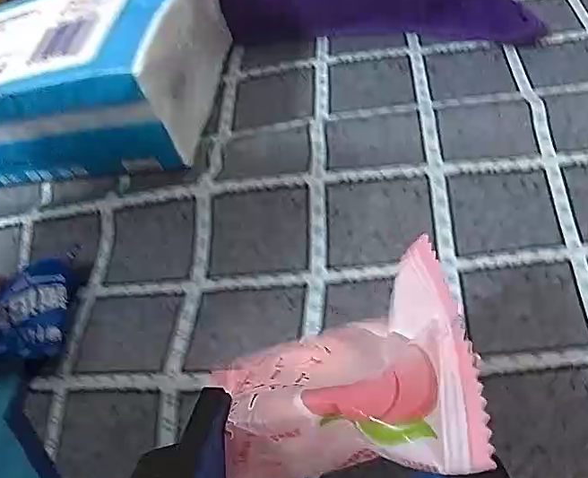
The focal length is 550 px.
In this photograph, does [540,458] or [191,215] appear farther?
[191,215]

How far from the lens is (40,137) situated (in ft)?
0.70

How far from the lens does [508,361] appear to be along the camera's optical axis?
0.468 ft

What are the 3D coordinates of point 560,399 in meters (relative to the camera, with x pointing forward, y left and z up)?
(0.132, -0.072, -0.043)

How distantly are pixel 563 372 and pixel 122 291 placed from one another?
0.486 ft

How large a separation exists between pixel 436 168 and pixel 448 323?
105 millimetres

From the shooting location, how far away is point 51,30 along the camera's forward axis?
20.9 cm

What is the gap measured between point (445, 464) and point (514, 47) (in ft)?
0.66

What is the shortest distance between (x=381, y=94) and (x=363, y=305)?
99 millimetres

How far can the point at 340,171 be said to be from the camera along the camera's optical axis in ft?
0.66

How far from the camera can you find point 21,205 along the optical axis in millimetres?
235

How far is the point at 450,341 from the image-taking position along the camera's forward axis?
9.6cm

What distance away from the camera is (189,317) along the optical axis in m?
0.18

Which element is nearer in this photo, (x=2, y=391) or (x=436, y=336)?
(x=436, y=336)

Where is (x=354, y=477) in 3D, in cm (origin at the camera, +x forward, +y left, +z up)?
(13.6, -1.6, -6.3)

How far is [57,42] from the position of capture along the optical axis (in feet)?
0.66

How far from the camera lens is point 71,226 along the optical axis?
21.8 cm

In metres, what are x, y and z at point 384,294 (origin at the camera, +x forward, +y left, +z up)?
(0.168, -0.028, -0.017)

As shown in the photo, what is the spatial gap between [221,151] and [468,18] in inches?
4.92

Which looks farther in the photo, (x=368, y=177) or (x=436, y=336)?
(x=368, y=177)

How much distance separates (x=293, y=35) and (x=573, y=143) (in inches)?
5.57

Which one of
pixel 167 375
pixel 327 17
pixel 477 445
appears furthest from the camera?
pixel 327 17

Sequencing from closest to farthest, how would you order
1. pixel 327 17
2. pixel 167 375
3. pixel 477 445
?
pixel 477 445
pixel 167 375
pixel 327 17
